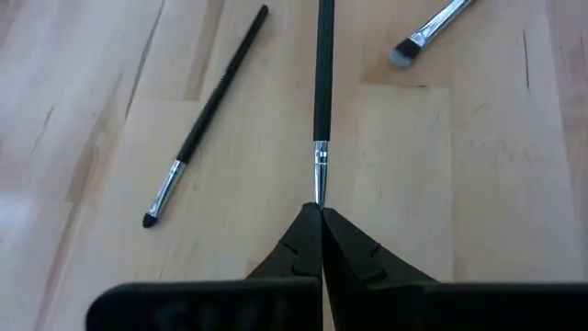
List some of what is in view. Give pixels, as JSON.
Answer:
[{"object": "thin dark-handled makeup brush", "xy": [321, 87]}]

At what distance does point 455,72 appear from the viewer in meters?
0.14

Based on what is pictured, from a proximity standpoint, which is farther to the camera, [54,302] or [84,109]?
[84,109]

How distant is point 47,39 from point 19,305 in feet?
0.56

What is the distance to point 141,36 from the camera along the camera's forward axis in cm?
18.9

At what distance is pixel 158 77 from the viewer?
0.18 meters

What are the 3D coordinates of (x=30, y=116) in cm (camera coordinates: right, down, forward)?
(-16.7, -3.2, 18.4)

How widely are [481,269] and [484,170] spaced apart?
0.04 m

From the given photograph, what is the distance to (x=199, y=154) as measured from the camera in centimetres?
15.5

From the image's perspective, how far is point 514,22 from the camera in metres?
0.15

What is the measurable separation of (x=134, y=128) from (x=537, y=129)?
202 mm

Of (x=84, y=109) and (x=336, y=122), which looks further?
(x=84, y=109)

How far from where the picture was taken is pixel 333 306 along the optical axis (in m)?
0.08

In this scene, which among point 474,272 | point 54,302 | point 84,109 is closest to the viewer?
point 474,272

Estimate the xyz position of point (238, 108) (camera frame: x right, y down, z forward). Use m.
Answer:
(-0.031, -0.032, 0.160)

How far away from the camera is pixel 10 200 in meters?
0.17

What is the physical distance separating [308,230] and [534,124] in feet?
0.39

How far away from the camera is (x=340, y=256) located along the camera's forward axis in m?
0.07
